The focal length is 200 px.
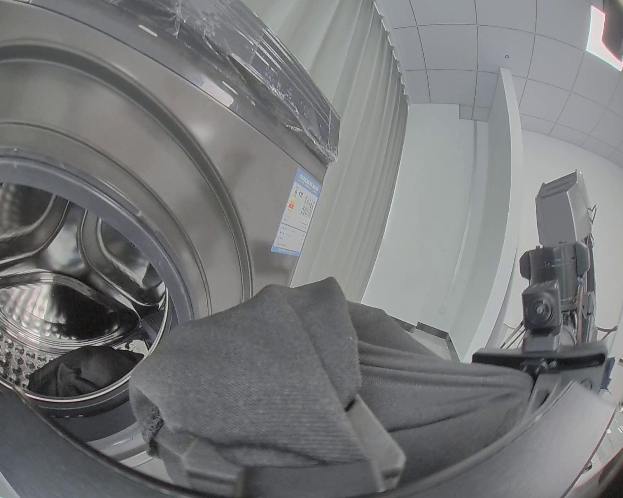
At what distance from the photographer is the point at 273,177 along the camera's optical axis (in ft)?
0.681

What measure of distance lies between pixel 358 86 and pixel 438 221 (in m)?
1.801

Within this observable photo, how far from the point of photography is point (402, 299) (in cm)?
230.7

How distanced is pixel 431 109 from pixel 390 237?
76.60 inches

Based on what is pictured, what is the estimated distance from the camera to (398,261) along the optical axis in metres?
2.355

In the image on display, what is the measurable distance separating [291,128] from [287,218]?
0.354 feet

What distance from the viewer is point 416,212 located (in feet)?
7.571

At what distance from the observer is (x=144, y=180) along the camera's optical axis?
4.48 inches

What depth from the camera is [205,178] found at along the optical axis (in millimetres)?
150

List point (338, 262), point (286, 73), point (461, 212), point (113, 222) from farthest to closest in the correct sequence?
1. point (461, 212)
2. point (338, 262)
3. point (286, 73)
4. point (113, 222)

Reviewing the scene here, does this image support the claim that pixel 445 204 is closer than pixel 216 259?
No

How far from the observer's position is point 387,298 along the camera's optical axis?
2371 millimetres

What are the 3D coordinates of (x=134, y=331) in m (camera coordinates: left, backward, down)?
(0.421, -0.367, 0.214)

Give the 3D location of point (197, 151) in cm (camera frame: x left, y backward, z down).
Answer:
(9.0, -13.4, -7.7)

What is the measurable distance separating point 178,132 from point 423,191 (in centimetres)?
269.7

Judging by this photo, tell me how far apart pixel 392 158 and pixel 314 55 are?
159.5 centimetres

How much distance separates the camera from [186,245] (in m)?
0.160

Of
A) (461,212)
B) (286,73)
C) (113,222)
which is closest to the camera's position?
(113,222)

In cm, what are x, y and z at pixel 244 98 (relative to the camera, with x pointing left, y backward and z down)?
(5.8, -14.5, -13.4)

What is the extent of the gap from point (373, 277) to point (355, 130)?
5.743 ft

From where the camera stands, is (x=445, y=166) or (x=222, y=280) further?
(x=445, y=166)

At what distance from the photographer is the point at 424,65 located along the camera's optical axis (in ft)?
5.383
